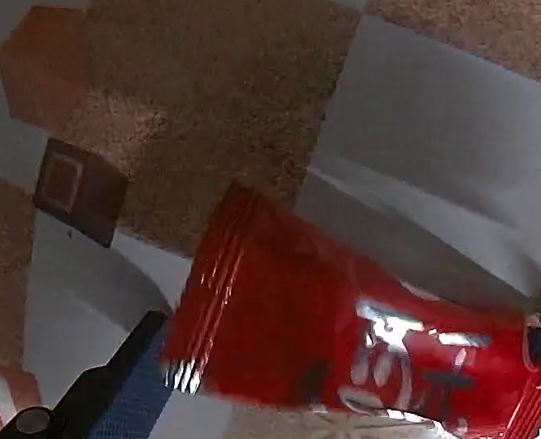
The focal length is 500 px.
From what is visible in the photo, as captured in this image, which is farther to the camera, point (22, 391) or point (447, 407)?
point (22, 391)

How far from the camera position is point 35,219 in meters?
0.130

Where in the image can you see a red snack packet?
[354, 337]

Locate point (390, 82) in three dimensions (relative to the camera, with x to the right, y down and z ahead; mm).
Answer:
(27, -31, 108)

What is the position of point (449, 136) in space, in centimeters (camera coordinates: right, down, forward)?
(4.1, -1.9, 10.9)

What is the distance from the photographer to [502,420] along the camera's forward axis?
0.342ft

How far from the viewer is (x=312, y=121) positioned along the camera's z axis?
4.46 inches

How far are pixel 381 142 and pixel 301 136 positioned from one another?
0.018 metres

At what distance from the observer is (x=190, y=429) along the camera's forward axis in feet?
0.453

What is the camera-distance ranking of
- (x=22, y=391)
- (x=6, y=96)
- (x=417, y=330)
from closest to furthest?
(x=417, y=330)
(x=6, y=96)
(x=22, y=391)

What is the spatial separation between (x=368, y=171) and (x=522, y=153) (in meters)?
0.038

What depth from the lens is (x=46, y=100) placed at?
0.122m

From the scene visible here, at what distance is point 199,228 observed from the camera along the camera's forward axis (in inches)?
4.85

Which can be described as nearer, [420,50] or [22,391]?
[420,50]

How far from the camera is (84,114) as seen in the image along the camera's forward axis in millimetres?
121

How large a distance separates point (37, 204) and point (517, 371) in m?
0.130

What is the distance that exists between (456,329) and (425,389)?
15 mm

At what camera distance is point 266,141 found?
11.6cm
